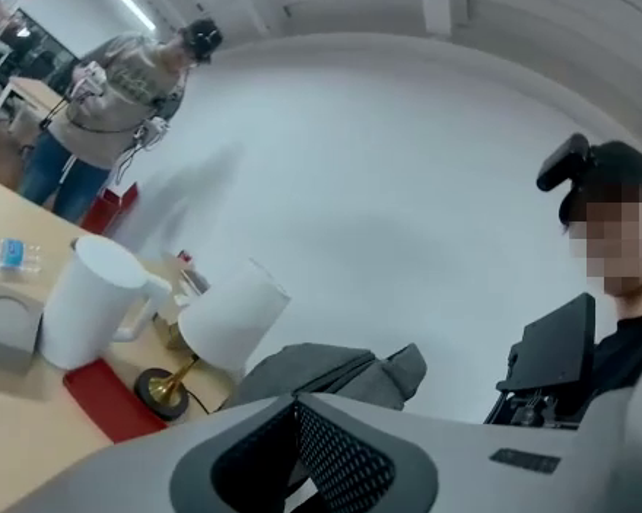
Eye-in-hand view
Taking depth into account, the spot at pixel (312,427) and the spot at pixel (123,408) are 472mm apart.
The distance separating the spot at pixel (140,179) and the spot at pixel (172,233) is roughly 920mm.
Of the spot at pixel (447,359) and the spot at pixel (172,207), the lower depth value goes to the spot at pixel (447,359).
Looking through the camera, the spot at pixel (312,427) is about 75mm away.
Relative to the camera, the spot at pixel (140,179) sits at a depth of 1410mm.
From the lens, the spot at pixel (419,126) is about 887mm away.
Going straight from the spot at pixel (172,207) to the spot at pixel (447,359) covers 1456mm.
